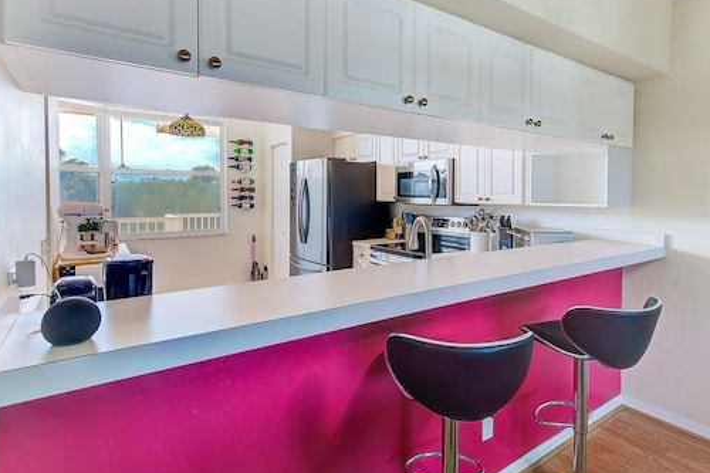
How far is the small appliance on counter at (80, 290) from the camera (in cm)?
112.4
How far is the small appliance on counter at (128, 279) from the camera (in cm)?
129.3
